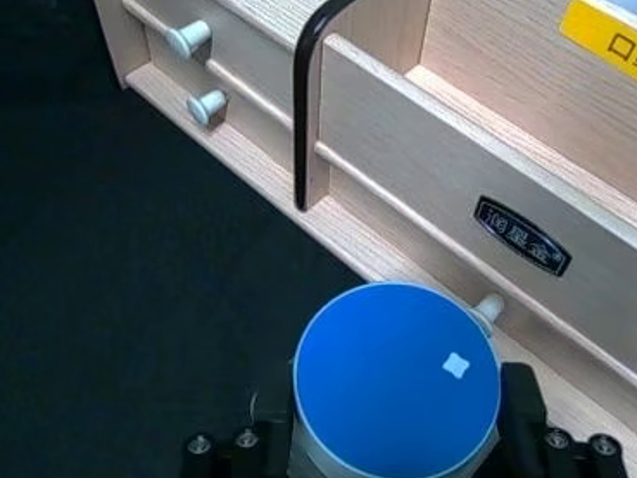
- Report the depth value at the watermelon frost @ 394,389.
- Its depth is about 0.153 meters.
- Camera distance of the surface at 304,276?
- It's 0.255 meters away.
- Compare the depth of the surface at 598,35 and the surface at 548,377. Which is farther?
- The surface at 548,377.
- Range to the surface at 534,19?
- Looks like 0.205 meters.
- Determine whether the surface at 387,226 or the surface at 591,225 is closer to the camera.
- Closer: the surface at 591,225
